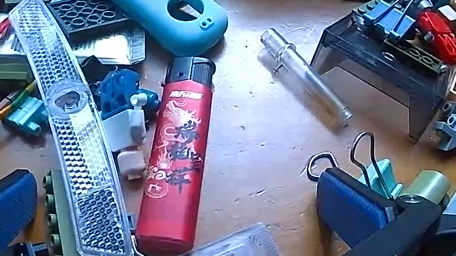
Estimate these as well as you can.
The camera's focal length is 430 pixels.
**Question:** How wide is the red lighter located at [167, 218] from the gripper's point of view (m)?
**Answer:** 0.019

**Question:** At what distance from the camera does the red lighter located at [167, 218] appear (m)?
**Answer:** 0.138

